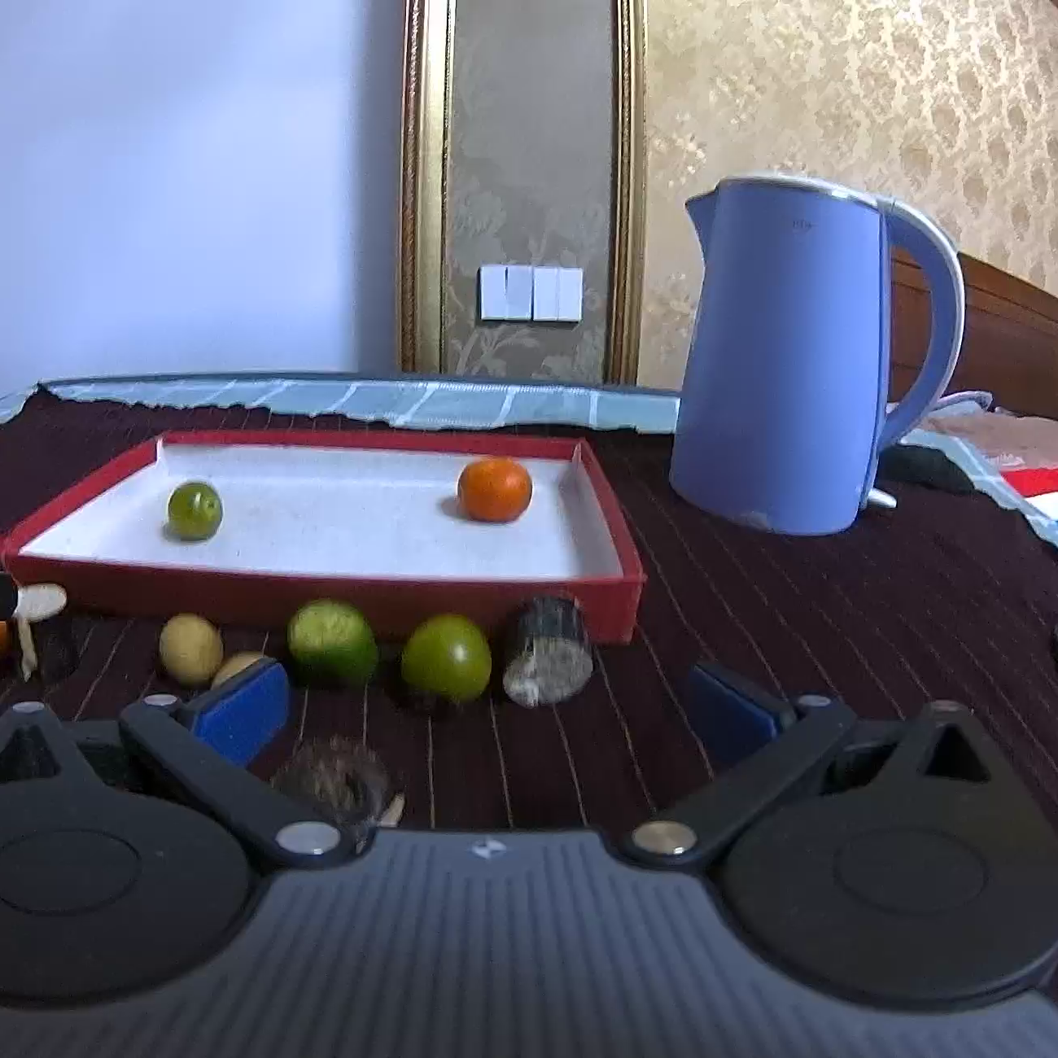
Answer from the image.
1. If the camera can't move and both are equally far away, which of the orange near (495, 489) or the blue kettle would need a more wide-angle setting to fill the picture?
The blue kettle.
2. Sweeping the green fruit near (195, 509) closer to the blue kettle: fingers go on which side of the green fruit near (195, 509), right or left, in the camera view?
Left.
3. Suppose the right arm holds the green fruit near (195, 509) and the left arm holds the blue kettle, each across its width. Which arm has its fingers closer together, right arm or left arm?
Right arm.
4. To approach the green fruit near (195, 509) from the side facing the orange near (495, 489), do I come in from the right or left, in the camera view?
Right.
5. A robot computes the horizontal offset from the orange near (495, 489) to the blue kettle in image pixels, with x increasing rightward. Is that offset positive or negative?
Positive.
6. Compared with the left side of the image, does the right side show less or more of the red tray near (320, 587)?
Less.
